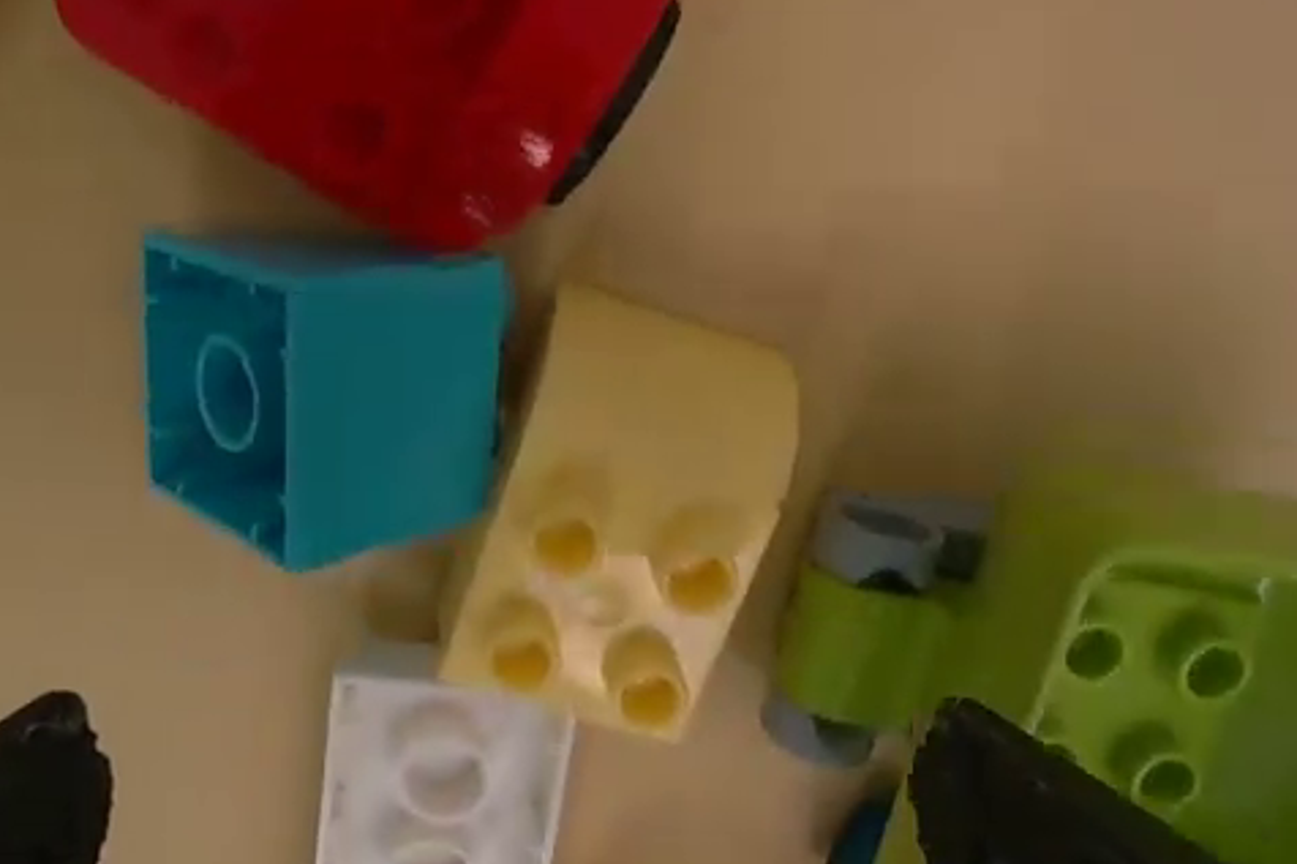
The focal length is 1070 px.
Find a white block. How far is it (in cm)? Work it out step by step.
Pixel: (437, 835)
Edges: (320, 826), (550, 848)
Size in pixels = √((550 − 320)² + (848 − 826)²) = 231 px
Physical size ≈ 3.3 cm
Distance = focal length × physical size ÷ size in pixels = 1070 × 3.3 ÷ 231 = 15.3 cm
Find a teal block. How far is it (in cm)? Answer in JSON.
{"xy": [328, 396], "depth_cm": 11.1}
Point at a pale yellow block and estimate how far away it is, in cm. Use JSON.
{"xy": [619, 508], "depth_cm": 12.6}
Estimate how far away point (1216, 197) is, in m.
0.137
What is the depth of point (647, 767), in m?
0.159
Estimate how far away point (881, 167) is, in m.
0.135
